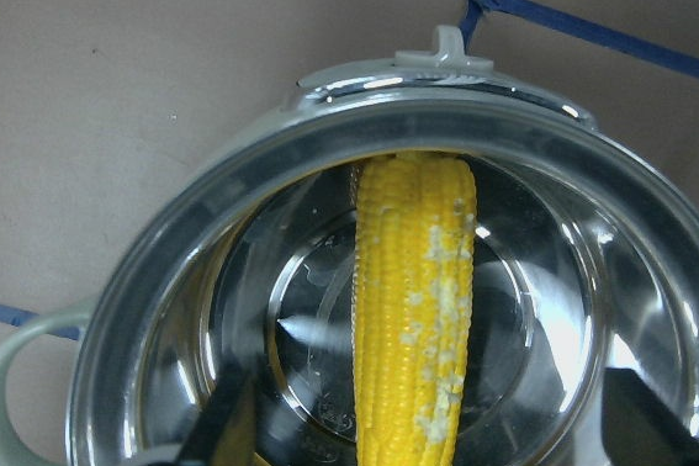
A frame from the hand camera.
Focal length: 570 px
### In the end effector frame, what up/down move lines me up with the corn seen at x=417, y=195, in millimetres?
up 44mm

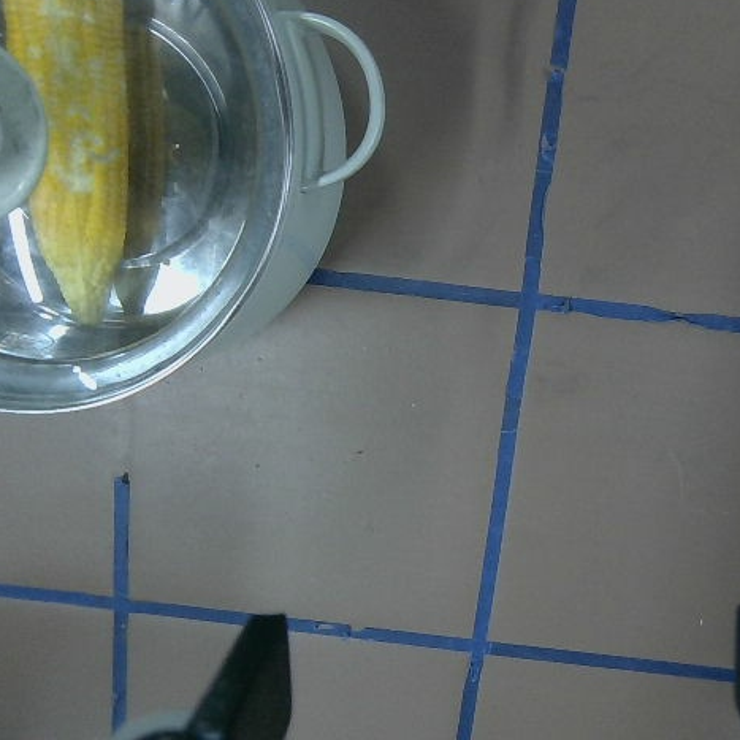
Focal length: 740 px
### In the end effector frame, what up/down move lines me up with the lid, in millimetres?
up 156mm

